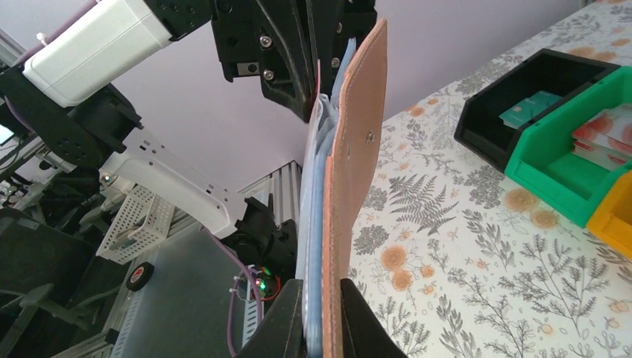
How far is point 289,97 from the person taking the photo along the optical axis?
17.2 cm

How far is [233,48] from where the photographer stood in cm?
19.8

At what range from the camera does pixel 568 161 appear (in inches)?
17.12

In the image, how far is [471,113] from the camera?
0.514 meters

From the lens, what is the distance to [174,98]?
0.697 m

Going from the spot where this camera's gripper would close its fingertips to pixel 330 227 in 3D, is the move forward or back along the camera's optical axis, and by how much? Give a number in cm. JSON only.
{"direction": "back", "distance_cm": 2.7}

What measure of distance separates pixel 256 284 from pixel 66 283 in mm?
1762

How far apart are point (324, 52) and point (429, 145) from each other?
19.70 inches

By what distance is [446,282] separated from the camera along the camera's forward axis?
16.52 inches

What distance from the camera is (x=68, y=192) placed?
3.247 meters

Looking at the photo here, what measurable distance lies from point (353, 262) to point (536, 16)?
0.645m

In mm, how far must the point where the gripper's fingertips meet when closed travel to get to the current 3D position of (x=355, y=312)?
28

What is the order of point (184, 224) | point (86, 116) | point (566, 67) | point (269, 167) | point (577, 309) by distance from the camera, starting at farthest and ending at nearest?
point (184, 224) > point (269, 167) > point (566, 67) > point (86, 116) > point (577, 309)

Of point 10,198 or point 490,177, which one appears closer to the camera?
point 490,177

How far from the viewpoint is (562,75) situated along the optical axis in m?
0.475

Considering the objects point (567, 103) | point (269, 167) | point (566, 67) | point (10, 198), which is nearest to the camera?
point (567, 103)

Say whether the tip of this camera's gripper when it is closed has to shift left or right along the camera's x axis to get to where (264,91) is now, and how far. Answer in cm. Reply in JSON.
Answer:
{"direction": "left", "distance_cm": 3.4}

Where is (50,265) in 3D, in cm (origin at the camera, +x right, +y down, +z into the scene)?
(-147.7, 46.4, 175.0)

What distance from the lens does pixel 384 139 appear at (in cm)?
69.1

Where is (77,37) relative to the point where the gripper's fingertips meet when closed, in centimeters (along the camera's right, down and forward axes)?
(-22.5, -16.8, 20.0)

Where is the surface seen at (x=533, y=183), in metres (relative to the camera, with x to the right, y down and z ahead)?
(0.277, 0.003, 0.405)

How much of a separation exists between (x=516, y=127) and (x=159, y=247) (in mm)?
924

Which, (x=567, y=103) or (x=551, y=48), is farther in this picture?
(x=551, y=48)

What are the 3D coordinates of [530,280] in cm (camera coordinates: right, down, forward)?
(24.8, 11.4, 36.9)

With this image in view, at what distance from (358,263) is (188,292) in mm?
411

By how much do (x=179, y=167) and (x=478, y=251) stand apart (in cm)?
42.3
